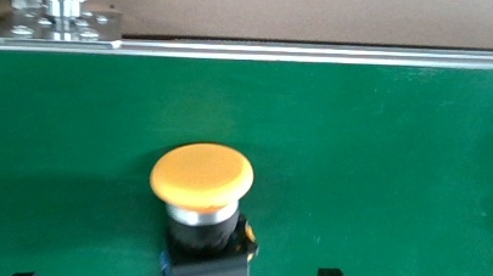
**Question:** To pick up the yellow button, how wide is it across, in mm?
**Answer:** 39

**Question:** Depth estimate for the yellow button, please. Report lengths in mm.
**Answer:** 180

